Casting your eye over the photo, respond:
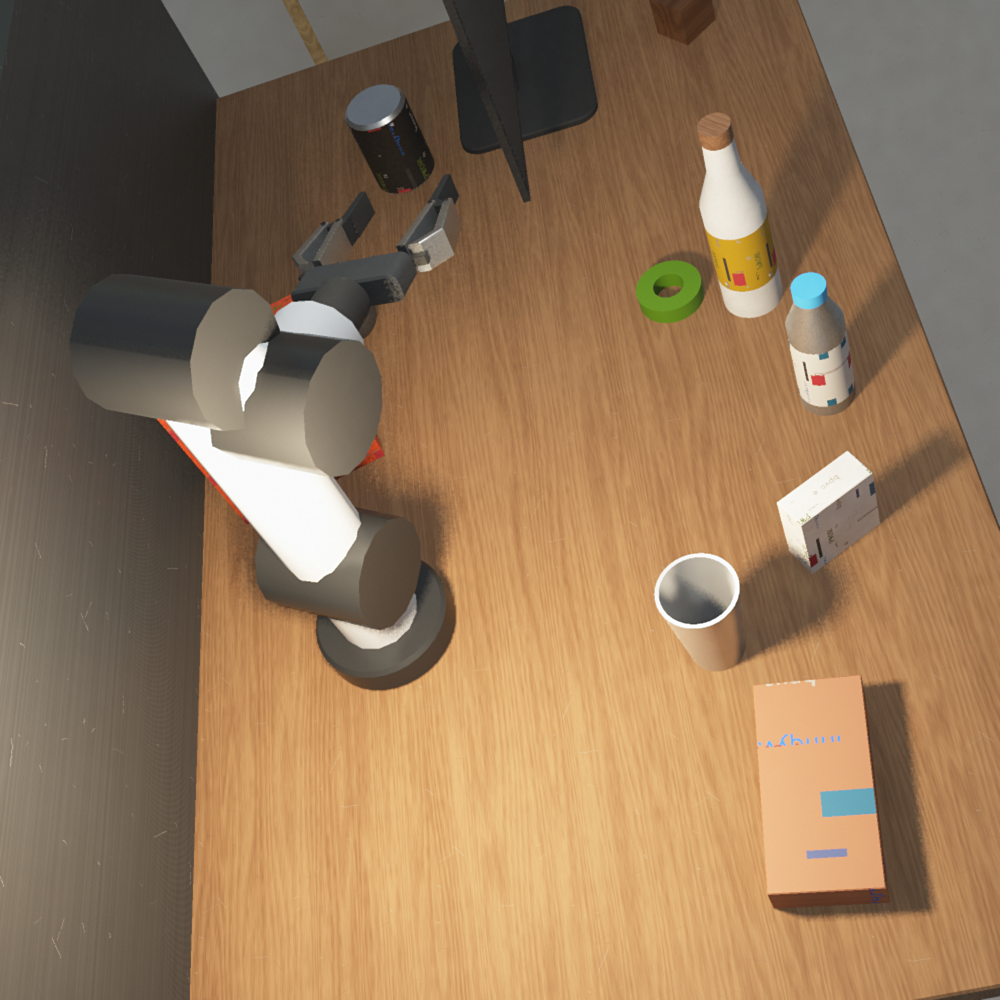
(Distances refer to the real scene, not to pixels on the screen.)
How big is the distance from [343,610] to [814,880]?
437 millimetres

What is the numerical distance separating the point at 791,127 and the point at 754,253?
0.277 m

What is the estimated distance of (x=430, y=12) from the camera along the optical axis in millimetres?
3281

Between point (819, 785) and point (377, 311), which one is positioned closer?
point (819, 785)

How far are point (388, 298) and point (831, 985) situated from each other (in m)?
0.621

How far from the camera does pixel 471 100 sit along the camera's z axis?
1.684 meters

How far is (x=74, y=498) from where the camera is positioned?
1.196 m

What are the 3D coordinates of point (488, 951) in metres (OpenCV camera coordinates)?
(-0.009, 0.365, 1.110)

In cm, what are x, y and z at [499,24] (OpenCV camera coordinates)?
(-0.1, -53.9, 155.3)

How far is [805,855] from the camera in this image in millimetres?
1038

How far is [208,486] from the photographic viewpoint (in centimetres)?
148.1

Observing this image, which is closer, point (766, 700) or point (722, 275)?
point (766, 700)

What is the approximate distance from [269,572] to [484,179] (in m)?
0.642

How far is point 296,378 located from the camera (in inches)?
37.14

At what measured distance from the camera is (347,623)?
4.011ft

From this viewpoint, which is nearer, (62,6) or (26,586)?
(26,586)

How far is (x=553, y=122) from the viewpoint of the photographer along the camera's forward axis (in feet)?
5.304
